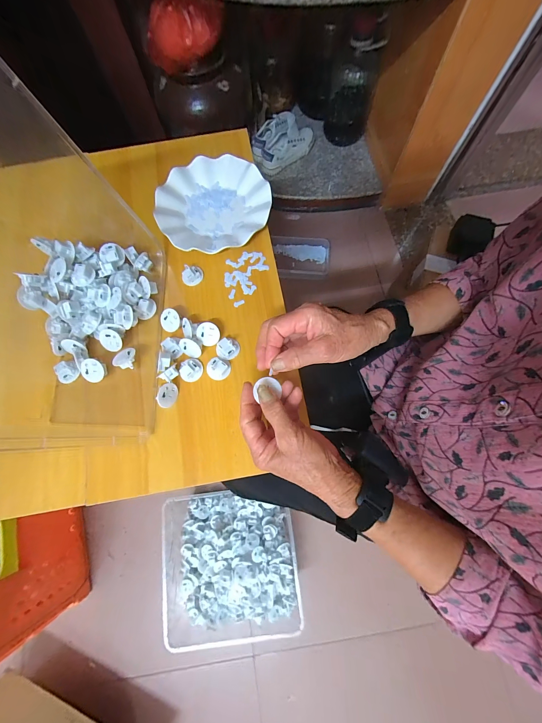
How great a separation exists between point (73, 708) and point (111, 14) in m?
1.698

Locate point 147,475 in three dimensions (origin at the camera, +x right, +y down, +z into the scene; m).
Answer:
(-0.157, 0.146, 0.351)

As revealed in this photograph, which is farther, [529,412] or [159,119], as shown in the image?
[159,119]

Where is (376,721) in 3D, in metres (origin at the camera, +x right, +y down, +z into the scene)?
(0.330, 1.123, 0.857)

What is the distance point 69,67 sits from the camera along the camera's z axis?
2.671 ft

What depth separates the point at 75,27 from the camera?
2.370ft

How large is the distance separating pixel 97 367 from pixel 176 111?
100.4 cm

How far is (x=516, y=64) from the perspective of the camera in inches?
25.89

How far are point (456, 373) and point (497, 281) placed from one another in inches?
4.86

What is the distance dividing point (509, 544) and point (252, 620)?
0.647m

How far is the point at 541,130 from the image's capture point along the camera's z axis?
107.2 cm

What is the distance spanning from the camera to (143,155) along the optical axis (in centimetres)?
50.7

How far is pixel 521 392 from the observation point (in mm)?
213

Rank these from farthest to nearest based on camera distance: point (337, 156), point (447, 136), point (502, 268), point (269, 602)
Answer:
point (337, 156), point (447, 136), point (269, 602), point (502, 268)

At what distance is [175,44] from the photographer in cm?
76.3

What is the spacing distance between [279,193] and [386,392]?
0.938 m

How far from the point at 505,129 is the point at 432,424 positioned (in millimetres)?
1429

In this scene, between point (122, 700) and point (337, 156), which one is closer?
point (122, 700)

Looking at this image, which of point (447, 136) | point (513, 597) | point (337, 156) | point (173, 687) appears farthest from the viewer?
point (337, 156)

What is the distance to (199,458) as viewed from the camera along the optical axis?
35.7 centimetres

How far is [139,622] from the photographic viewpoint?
0.730 m

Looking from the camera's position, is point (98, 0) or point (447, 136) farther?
point (447, 136)

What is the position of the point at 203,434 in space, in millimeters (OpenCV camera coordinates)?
(-91, 97, 369)
